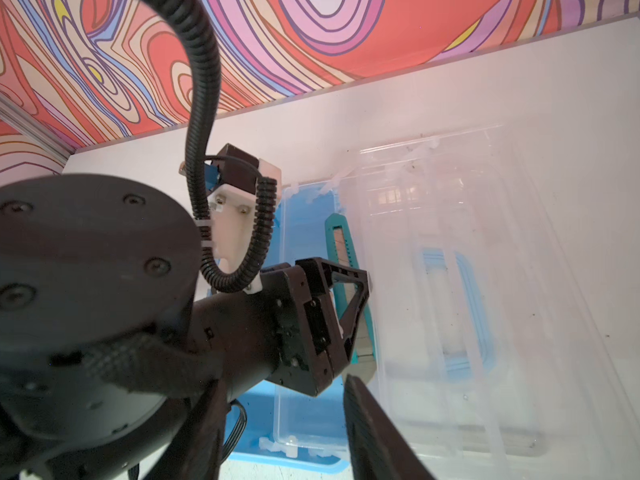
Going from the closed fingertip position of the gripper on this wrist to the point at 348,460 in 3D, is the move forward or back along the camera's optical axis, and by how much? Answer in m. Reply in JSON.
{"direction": "forward", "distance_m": 0.121}

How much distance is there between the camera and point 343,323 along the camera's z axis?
0.625 ft

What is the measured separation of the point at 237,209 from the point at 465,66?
0.47 metres

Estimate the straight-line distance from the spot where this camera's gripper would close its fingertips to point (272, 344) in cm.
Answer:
6.4

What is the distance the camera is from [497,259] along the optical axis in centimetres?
33.6

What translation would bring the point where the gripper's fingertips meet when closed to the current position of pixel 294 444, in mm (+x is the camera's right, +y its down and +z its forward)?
(-6, 101, 118)

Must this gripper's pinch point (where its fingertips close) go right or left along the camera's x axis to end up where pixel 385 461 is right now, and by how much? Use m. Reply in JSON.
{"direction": "right", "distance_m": 0.030}

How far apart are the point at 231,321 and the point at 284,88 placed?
0.52 meters

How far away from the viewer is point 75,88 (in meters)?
0.52

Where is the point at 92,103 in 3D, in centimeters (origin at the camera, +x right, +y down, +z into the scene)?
(-52.8, -29.8, 55.0)

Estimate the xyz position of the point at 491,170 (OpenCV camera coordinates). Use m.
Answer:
(0.215, -0.084, 0.384)

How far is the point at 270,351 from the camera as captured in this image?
15.4cm

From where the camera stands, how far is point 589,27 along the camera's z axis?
1.466ft

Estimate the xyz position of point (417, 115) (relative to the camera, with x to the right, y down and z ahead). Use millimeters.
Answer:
(147, -181, 445)

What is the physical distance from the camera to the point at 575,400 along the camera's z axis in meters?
0.28

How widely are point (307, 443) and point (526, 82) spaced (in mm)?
515

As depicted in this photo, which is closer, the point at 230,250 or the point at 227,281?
the point at 227,281

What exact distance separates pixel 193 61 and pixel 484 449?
35.3 centimetres

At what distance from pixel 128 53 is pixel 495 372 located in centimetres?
73.0

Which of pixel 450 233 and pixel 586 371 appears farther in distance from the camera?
pixel 450 233

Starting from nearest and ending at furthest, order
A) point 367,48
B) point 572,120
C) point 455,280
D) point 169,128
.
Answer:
point 455,280
point 572,120
point 367,48
point 169,128

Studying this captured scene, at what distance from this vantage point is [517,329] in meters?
0.30

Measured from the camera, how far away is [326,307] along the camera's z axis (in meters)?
0.16

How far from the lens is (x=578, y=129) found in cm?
38.5

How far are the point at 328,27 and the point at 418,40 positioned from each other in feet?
0.50

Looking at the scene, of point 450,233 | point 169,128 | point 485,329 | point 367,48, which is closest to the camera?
point 485,329
